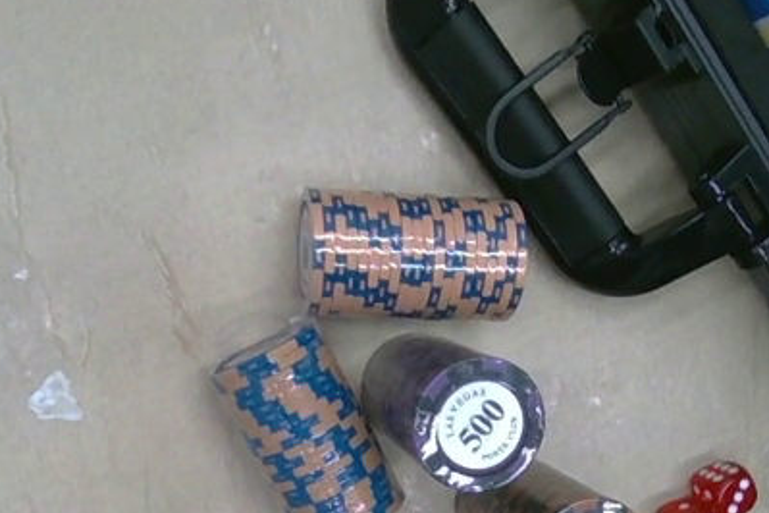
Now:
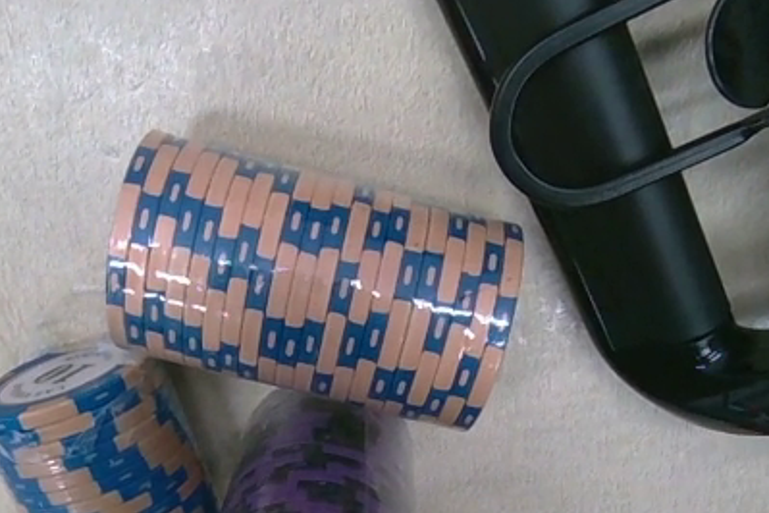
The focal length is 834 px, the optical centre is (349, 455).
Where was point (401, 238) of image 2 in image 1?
[458, 206]
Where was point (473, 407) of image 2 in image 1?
[518, 290]
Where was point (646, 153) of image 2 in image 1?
[559, 147]
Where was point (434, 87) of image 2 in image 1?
[435, 148]
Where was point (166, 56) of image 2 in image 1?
[287, 159]
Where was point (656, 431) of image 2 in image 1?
[602, 322]
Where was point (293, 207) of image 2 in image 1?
[400, 201]
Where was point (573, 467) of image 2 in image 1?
[562, 359]
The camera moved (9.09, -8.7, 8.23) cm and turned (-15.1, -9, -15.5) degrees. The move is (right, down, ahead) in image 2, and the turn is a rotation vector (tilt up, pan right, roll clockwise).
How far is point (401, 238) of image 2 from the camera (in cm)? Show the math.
In image 1: (458, 206)
Lens distortion: small
Without the rotation = (458, 206) rotated by (15.1, 9, 15.5) degrees = (724, -9)
Shift in x = 724 - 401 = 323 px
Pixels from centre = 724 - 349 = 375 px
Depth = (focal length * move right - pixels from centre * move ahead) / shift = (834 * 9.09 - 375 * 8.23) / 323 = (7581.06 - 3086.25) / 323 = 4494.81 / 323 = 13.9 cm
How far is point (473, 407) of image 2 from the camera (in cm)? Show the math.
In image 1: (518, 290)
Lens distortion: small
Without the rotation = (518, 290) rotated by (15.1, 9, 15.5) degrees = (758, 110)
Shift in y = 110 - 407 = -297 px
Pixels from centre = 110 - 455 = -345 px
Depth = (focal length * move down - pixels from centre * move ahead) / shift = (834 * (-8.7) - (-345) * 8.23) / (-297) = (-7255.8 - (-2839.35)) / (-297) = -4416.45 / (-297) = 14.9 cm
